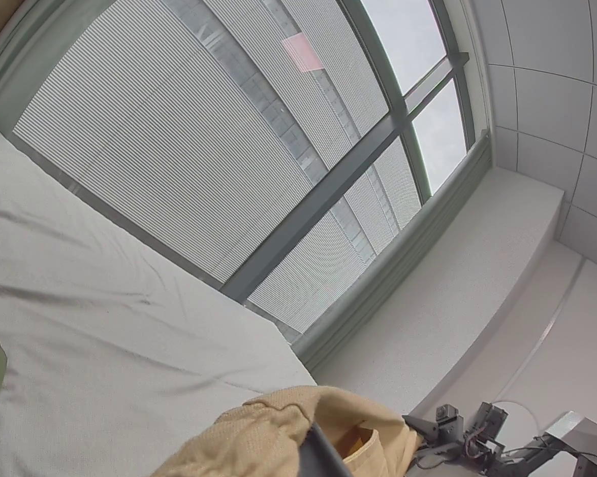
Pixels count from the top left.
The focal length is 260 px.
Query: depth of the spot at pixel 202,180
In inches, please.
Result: Depth: 47.2 in.
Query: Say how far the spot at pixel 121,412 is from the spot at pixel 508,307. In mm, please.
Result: Roughly 2970 mm in a straight line.
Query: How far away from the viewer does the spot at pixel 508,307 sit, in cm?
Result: 212.2 cm or so.
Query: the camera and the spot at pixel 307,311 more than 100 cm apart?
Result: Yes
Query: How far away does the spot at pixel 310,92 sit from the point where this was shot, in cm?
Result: 135.1 cm from the camera.
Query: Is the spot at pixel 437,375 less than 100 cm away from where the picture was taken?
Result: No
